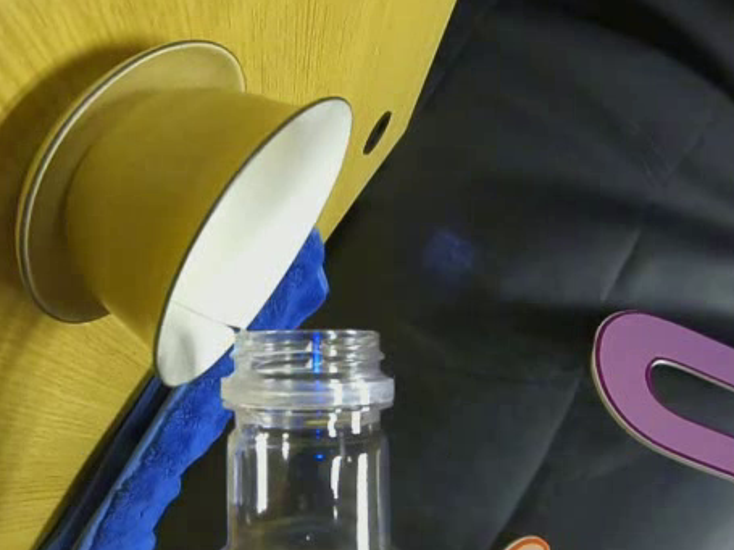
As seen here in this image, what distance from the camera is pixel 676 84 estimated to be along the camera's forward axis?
56.2cm

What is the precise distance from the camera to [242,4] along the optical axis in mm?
187

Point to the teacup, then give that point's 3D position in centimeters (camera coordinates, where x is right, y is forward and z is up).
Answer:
[187,218], at (-3.9, 10.9, 1.5)

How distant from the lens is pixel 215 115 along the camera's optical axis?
0.404ft

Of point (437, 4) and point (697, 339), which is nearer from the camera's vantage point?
point (437, 4)

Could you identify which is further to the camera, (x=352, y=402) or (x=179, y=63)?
(x=179, y=63)

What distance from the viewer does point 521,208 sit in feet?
1.934

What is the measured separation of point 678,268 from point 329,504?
640 mm

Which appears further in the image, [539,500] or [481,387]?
[481,387]

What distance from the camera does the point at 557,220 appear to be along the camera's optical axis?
0.579 metres

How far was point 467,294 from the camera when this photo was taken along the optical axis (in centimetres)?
59.1

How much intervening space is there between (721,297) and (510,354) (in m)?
0.317

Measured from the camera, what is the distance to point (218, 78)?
0.541 ft

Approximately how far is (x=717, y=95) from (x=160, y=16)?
703 millimetres

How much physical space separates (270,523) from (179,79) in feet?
0.485

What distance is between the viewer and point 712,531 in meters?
0.457

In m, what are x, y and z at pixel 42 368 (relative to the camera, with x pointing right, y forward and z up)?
(-0.138, 0.186, -0.041)

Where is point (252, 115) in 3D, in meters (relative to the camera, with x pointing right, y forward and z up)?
(-0.027, 0.121, 0.046)
